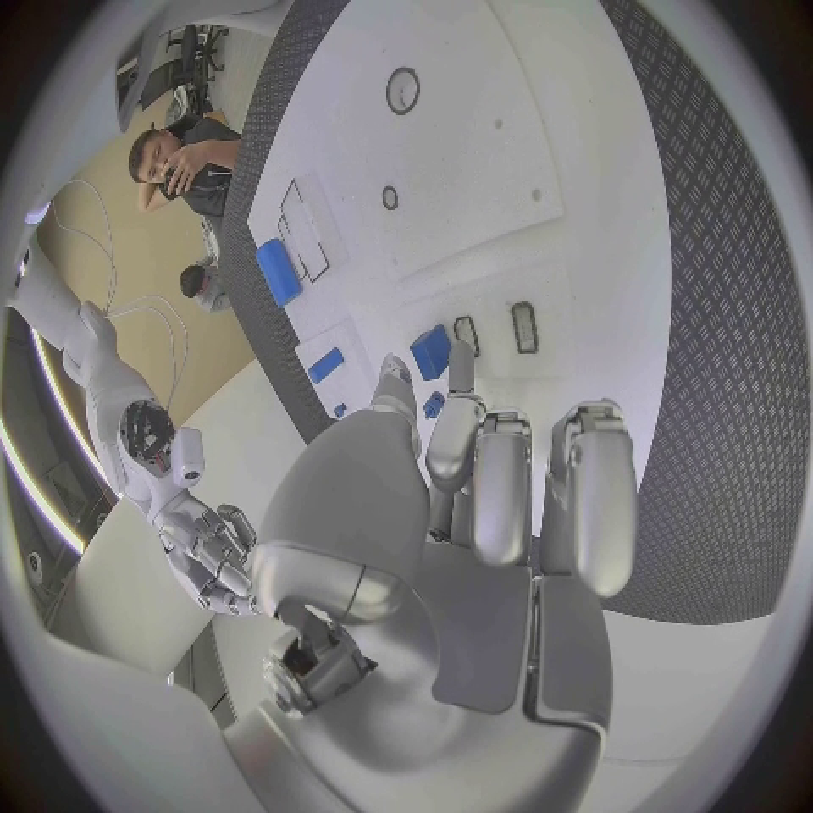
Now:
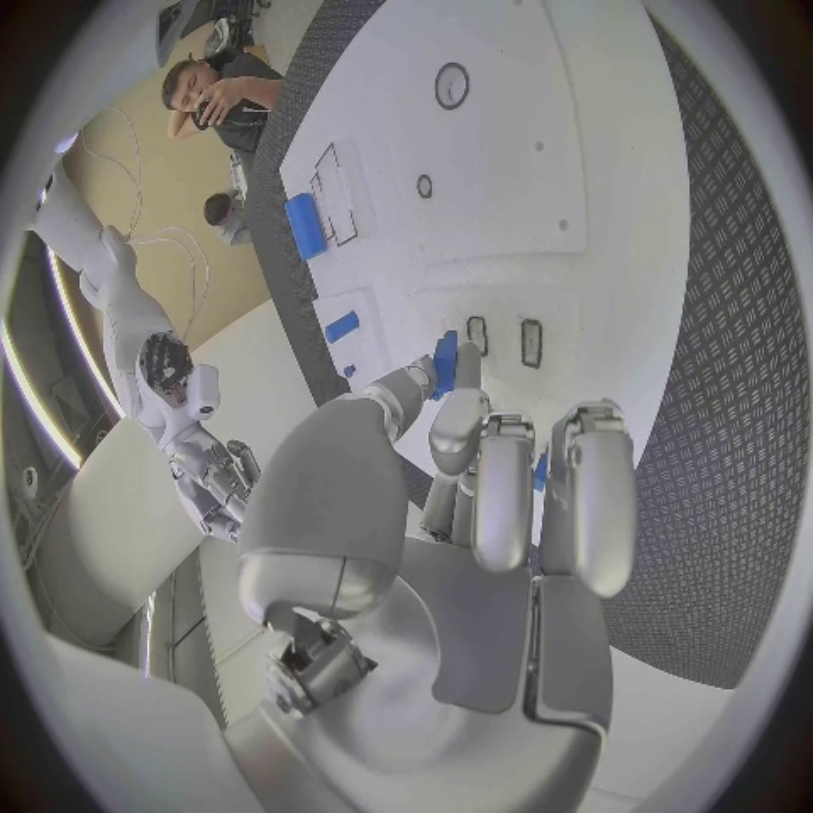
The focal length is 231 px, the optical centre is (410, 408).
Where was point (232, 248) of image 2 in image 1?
[213, 314]
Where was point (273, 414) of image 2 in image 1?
[271, 473]
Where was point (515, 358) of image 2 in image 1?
[510, 348]
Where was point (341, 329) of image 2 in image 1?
[325, 368]
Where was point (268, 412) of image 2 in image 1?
[266, 472]
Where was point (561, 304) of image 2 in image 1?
[547, 277]
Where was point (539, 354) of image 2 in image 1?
[534, 338]
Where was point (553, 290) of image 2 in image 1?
[536, 266]
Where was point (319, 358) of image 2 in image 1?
[308, 405]
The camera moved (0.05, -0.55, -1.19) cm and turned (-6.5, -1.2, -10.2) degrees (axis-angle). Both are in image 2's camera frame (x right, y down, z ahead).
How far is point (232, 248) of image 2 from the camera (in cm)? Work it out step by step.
In image 1: (213, 314)
Lens distortion: too large to triangulate
Depth ≈ 104.2 cm
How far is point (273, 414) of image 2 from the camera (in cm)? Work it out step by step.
In image 1: (271, 473)
Lens distortion: too large to triangulate
Depth ≈ 123.3 cm
